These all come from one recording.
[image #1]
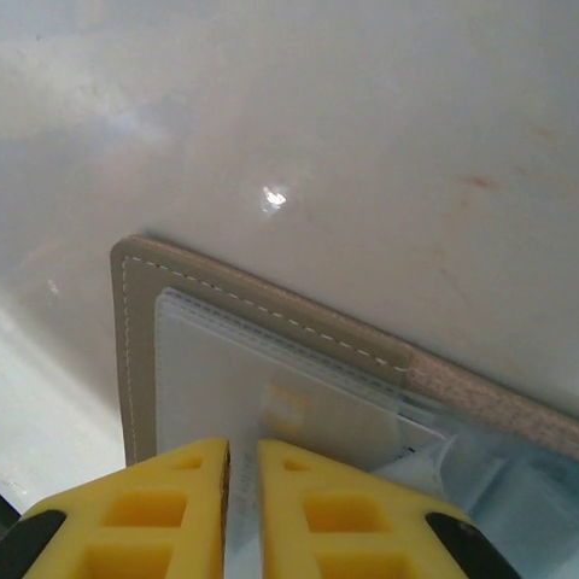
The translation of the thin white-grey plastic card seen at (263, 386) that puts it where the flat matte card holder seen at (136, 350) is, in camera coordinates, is 0.029 m left, 0.004 m up and 0.021 m forward.
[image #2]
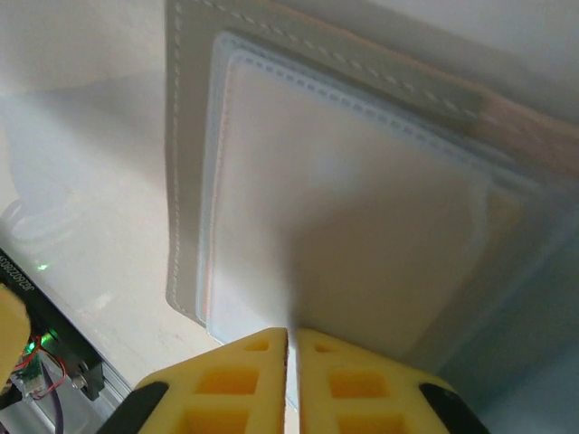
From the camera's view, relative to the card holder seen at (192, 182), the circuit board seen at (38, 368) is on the left.
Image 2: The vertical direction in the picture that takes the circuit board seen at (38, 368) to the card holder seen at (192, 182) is up.
